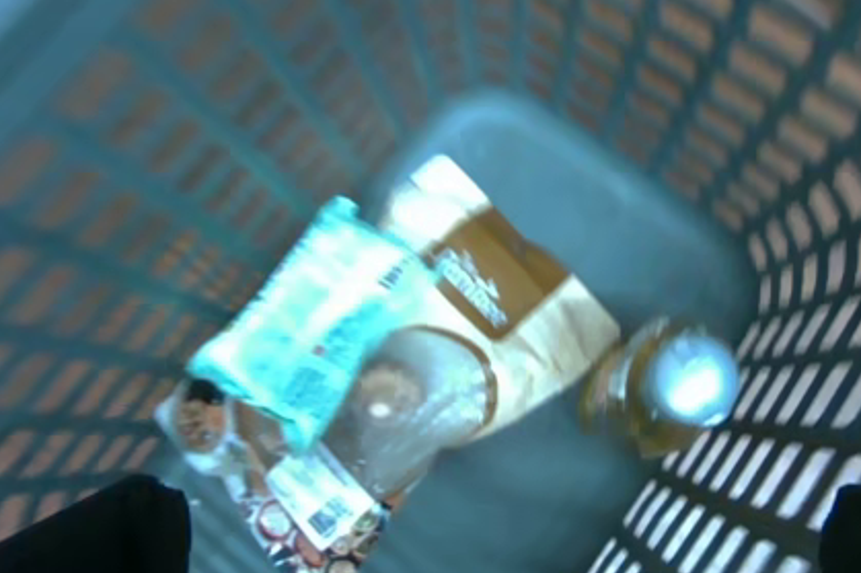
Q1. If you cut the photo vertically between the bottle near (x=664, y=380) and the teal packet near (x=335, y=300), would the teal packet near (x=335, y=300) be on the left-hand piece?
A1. yes

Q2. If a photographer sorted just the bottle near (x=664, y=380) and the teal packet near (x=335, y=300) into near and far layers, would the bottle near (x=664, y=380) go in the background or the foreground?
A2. the foreground

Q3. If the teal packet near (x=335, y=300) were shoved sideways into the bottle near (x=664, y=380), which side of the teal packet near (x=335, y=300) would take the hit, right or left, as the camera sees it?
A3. right

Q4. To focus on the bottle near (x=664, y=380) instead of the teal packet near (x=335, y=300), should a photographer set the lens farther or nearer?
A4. nearer

